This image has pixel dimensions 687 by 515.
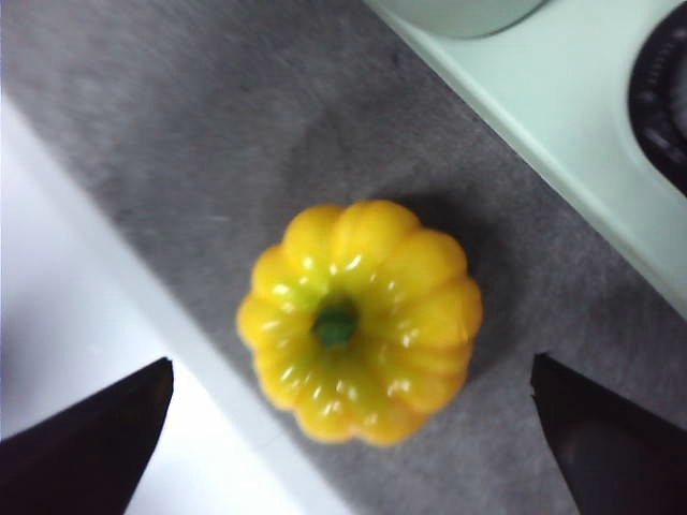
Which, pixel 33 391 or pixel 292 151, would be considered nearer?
pixel 292 151

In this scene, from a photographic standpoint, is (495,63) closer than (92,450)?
No

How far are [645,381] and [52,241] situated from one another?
0.26 metres

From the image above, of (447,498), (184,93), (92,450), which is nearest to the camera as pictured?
(92,450)

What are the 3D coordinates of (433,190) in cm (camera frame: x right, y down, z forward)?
(3.2, -2.6, 18.9)

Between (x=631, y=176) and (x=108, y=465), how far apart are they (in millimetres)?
137

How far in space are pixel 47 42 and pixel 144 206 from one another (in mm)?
97

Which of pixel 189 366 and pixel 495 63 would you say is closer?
pixel 495 63

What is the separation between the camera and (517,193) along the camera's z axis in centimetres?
18.1

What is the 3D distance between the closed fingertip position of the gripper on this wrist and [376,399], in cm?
2.5

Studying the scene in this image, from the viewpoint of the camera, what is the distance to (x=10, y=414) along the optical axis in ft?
0.82

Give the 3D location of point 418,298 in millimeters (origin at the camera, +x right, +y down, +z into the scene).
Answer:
(20, 13, 143)

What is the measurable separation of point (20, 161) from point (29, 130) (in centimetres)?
1.6

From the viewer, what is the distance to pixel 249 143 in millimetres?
208

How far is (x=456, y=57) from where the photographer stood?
0.14 metres

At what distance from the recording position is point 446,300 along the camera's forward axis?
0.470 ft

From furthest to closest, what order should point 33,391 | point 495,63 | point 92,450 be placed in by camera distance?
point 33,391
point 495,63
point 92,450

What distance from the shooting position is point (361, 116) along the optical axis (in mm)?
195

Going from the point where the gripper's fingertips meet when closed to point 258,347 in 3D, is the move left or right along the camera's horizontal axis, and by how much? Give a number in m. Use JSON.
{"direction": "left", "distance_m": 0.033}

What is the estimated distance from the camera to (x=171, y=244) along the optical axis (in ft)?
0.72

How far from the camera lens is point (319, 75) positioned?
0.653 feet

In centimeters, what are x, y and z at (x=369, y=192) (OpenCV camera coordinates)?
(0.7, -2.6, 19.5)

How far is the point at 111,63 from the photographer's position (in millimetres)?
225

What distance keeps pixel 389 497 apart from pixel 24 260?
8.18 inches

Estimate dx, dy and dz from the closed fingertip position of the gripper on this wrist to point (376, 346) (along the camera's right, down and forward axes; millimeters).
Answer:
(6, -2, 23)

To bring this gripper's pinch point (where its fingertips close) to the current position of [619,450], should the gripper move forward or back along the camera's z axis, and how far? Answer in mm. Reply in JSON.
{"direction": "back", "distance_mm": 36}
